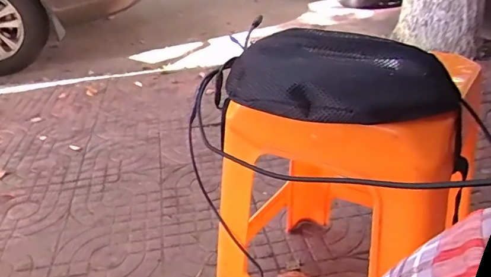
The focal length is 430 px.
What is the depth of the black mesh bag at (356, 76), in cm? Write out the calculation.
Edge pixels: (227, 77), (459, 100)
True span ≈ 26.6 cm
Span in pixels = sqrt((459 - 227)^2 + (100 - 77)^2) = 233 px
Depth = focal length * true span / span in pixels = 430 * 26.6 / 233 = 49.1 cm
